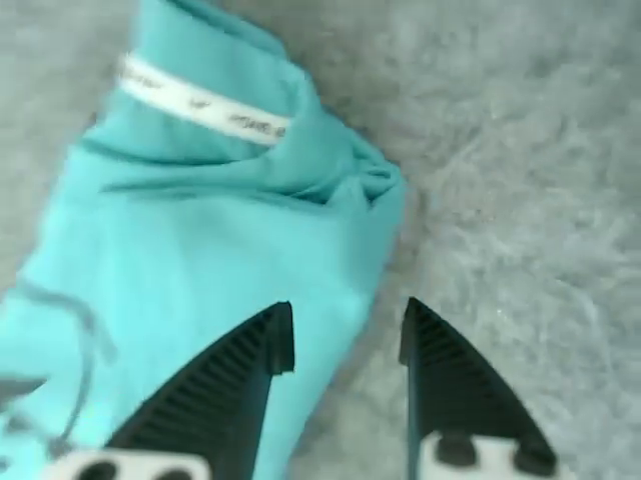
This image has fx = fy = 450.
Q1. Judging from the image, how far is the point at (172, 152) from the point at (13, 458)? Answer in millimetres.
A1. The real-world distance between the point at (172, 152) and the point at (13, 458) is approximately 152 millimetres.

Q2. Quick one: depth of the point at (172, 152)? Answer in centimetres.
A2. The point at (172, 152) appears at a camera distance of 15.5 centimetres.

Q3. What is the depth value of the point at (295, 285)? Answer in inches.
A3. From where the picture was taken, the point at (295, 285) is about 6.4 inches away.

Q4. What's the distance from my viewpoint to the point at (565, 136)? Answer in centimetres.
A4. The point at (565, 136) has a depth from the camera of 15.2 centimetres.

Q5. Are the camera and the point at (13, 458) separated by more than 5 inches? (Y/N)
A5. Y

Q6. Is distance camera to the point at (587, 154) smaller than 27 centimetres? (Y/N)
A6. Y

